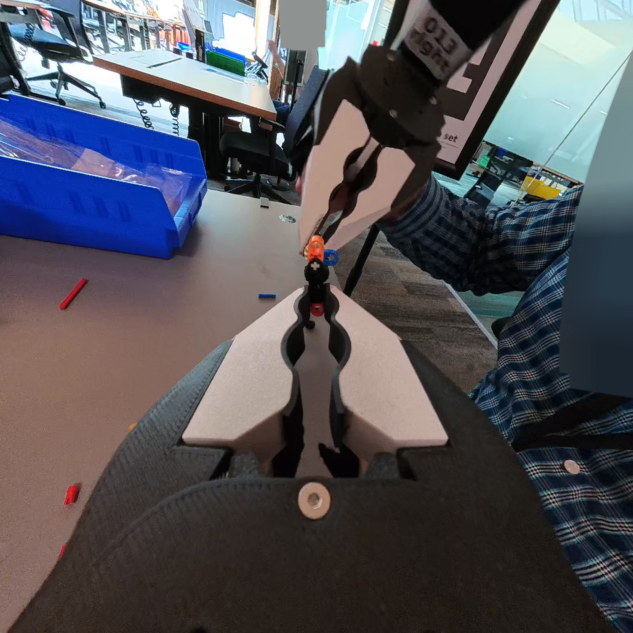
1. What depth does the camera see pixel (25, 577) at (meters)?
It's 0.148 meters away.
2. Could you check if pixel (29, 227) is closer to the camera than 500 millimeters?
yes
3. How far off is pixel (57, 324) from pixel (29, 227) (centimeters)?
Straight line: 15.4 centimeters.
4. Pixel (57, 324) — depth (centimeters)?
Estimated at 25.8 centimeters.
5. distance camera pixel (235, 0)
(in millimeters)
I'd estimate 4809 millimeters.
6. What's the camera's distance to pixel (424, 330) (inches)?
Roughly 65.2 inches.
